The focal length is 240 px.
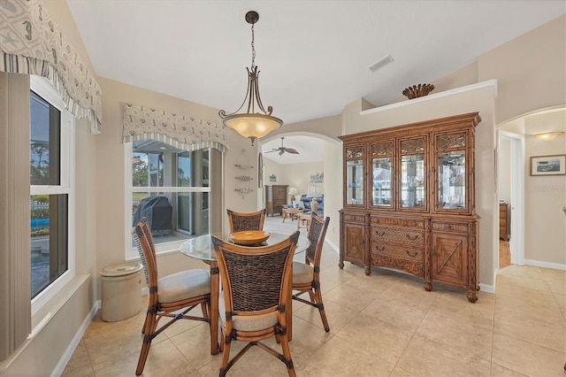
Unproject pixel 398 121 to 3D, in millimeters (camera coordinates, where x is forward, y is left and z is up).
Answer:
(3654, -1742, 1008)

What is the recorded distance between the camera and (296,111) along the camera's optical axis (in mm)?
4449

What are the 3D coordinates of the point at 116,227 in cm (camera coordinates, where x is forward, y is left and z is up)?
(286, 197, -47)

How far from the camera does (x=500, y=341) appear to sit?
6.76 feet

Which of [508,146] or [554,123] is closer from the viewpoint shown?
[554,123]

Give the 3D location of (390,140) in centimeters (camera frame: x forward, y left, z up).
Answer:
(346, -153, 69)

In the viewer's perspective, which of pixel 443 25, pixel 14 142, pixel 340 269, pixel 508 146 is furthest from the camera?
pixel 508 146

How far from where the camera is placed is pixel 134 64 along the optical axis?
262cm

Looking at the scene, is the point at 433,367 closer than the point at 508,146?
Yes

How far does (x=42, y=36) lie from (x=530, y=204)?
20.0 ft

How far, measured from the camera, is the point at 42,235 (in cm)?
188

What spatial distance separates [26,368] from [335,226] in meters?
4.77

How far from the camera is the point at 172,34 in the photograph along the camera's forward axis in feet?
7.61

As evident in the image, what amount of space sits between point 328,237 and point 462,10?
15.0 ft

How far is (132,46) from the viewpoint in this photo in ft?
7.84

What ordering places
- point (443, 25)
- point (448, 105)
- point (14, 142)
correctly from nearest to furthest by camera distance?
point (14, 142)
point (443, 25)
point (448, 105)

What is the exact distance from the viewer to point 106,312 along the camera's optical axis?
2.39 metres

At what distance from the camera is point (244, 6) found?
2.10 m

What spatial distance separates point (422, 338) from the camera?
2.10 m

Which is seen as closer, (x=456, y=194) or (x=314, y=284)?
(x=314, y=284)

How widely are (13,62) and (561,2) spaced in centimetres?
478

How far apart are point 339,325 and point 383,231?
162 cm

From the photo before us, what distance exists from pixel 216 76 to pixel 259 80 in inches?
23.0
